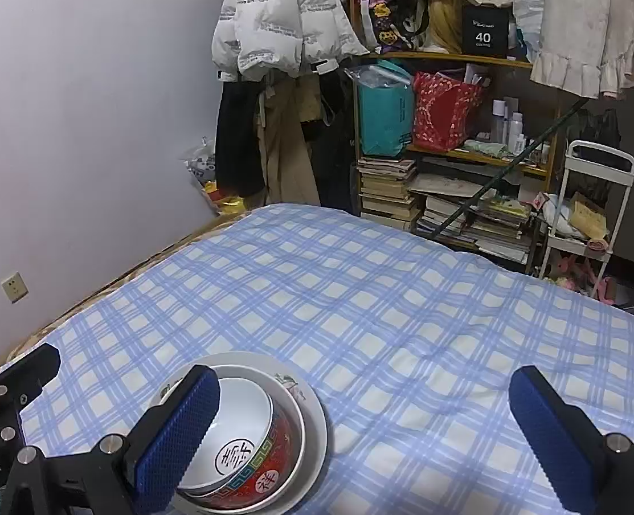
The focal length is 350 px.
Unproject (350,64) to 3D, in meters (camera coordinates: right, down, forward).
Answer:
(0.095, -0.651, 1.057)

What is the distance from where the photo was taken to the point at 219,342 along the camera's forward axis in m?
0.434

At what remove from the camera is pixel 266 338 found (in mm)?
433

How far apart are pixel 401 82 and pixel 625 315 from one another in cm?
92.0

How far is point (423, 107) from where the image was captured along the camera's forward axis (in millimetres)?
1022

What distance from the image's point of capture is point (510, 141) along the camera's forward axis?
38.45 inches

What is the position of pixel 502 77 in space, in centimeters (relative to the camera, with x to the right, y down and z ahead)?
(62.8, -64.9, 99.4)

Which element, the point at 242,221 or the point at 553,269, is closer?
the point at 242,221

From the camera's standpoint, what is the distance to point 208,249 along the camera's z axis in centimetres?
64.3

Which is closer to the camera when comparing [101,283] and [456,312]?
[456,312]

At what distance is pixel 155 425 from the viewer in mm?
74

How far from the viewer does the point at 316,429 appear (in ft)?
0.973

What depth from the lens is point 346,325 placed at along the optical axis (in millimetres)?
432

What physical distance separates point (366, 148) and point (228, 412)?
104.9 centimetres

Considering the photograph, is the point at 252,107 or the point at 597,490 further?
the point at 252,107

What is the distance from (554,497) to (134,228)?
1.463 metres

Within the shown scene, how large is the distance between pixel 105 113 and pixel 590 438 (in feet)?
4.631
